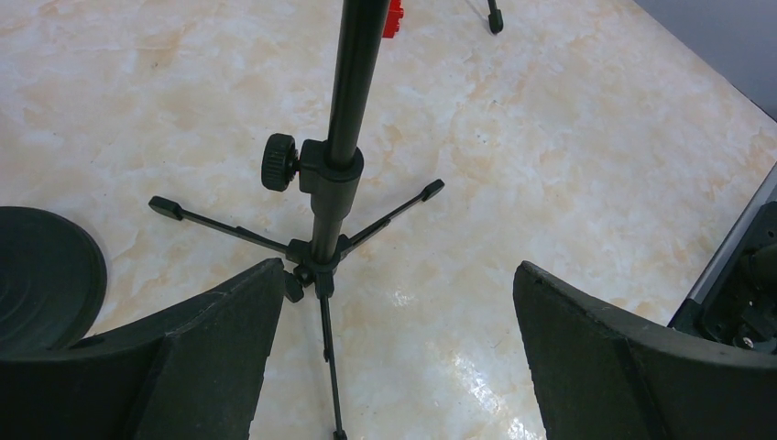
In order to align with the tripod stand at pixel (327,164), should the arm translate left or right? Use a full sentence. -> To reach the tripod stand at pixel (327,164), the hand has to go left.
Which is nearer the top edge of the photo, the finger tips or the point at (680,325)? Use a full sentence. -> The finger tips are closer to the top edge than the point at (680,325).
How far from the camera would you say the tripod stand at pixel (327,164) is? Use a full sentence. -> In this image, the depth of the tripod stand at pixel (327,164) is roughly 145 mm.
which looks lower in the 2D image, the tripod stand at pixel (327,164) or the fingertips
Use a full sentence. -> In the 2D image, the fingertips appear lower than the tripod stand at pixel (327,164).
